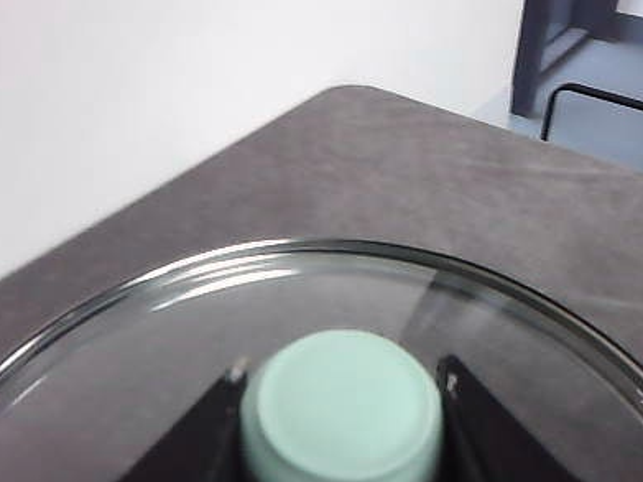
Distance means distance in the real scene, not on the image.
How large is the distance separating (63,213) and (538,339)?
1.869 feet

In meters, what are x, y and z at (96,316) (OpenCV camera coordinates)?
(-0.052, 0.018, 0.177)

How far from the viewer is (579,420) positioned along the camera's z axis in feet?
0.526

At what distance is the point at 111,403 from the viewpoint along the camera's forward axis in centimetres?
16.4

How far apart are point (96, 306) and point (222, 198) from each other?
56.3cm

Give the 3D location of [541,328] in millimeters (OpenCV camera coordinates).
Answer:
(52, 20, 175)

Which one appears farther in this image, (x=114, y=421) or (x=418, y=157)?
(x=418, y=157)

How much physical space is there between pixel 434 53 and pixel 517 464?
113.6cm

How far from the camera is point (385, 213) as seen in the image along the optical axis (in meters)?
0.723

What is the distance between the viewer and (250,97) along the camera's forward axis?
2.702ft

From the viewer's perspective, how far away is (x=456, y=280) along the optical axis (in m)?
0.185

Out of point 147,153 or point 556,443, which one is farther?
point 147,153

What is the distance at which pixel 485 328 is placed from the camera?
17.6 cm

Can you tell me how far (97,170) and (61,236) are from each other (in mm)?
67

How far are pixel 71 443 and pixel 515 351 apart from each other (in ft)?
0.323

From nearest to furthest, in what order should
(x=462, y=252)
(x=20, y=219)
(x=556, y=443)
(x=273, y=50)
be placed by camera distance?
(x=556, y=443), (x=20, y=219), (x=462, y=252), (x=273, y=50)

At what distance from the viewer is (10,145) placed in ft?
1.959

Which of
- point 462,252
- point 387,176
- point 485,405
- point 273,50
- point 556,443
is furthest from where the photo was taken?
point 273,50

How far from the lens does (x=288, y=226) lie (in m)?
0.702

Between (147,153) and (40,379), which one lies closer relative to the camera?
(40,379)

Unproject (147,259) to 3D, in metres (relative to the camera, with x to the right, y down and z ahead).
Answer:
(-0.152, 0.016, 0.660)

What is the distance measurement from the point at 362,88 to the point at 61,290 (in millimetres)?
479

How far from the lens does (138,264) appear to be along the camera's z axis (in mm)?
653
